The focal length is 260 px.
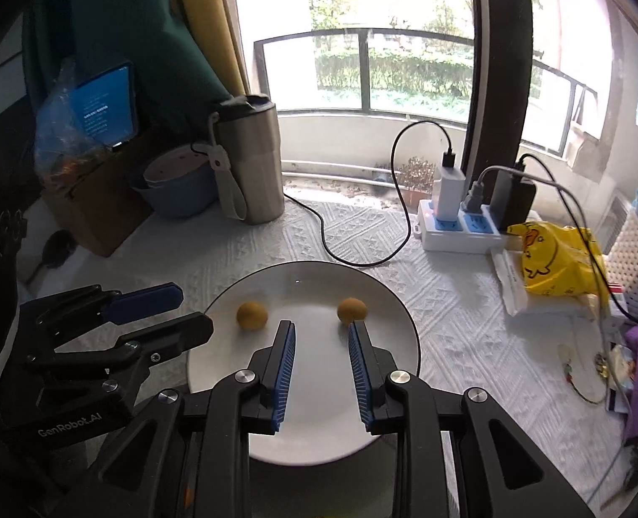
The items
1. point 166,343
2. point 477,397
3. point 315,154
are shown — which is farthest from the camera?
point 315,154

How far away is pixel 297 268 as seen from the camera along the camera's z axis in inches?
9.53

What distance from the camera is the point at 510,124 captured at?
23.5 cm

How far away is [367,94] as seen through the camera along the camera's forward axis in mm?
1457

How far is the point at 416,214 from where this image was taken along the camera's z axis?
32.7cm

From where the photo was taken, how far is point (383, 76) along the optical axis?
4.443ft

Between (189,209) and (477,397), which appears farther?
(189,209)

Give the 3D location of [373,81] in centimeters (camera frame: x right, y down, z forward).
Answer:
(35.7, -117.9, 139.8)

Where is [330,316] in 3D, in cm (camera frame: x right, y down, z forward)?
(1.0, 5.1, 22.5)

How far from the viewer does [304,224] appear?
0.33 metres

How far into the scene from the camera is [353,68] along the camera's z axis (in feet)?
4.51

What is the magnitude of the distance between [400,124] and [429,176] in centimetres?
40.0

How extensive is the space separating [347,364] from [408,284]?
10.6 centimetres

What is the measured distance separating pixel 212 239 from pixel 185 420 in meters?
0.29

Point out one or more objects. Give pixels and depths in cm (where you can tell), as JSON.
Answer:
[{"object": "black cable", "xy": [324, 241]}, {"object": "steel tumbler", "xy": [251, 166], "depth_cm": 27.8}, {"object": "blue bowl", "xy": [178, 191], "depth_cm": 31.1}, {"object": "yellow bag", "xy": [556, 254]}, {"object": "power strip", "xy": [459, 229], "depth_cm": 26.0}, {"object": "white plate", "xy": [316, 288], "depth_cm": 23.8}]

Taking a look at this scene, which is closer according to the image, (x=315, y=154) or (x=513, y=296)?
(x=513, y=296)

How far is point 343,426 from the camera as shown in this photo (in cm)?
15.0

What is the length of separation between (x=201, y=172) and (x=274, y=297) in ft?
0.68
